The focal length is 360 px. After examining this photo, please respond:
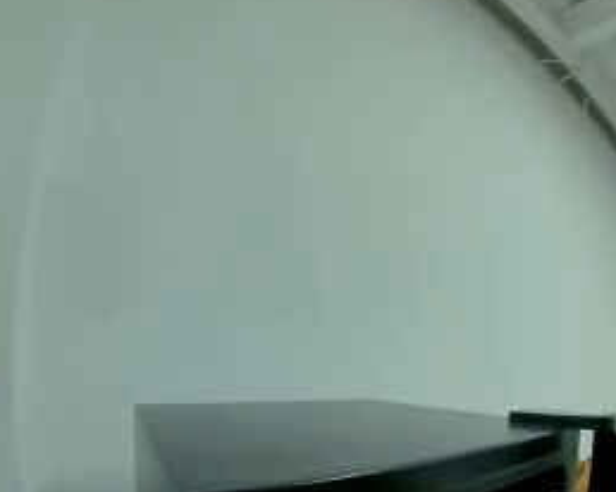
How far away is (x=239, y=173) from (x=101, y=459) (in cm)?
57.5

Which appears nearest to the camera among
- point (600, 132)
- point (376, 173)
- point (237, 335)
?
point (237, 335)

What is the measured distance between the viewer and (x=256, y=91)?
0.799m

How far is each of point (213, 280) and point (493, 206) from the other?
947 millimetres

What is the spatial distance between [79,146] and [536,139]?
5.381 ft

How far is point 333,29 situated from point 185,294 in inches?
32.09

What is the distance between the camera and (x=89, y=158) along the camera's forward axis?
0.590m

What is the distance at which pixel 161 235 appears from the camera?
617mm

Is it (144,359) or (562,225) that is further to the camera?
(562,225)

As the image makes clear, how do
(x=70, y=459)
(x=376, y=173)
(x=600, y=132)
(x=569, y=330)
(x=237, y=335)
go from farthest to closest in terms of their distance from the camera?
(x=600, y=132)
(x=569, y=330)
(x=376, y=173)
(x=237, y=335)
(x=70, y=459)

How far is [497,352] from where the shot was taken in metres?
1.004

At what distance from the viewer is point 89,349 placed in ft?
1.661

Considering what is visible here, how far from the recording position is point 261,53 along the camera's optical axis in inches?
32.92

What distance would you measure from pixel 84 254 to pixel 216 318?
0.806 ft

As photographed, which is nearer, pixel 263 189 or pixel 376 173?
pixel 263 189

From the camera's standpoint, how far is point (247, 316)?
2.142ft

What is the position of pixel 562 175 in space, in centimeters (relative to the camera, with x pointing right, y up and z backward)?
(116.5, 39.4, -154.4)

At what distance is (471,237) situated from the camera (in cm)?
105.0

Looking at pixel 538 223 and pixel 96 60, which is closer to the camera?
pixel 96 60

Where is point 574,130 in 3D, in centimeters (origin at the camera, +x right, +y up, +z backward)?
(142.6, 72.4, -179.0)

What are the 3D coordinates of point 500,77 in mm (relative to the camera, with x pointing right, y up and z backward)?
(772, 738, -1431)

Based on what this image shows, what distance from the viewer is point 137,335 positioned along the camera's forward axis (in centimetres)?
55.0

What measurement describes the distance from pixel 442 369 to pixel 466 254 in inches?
13.83
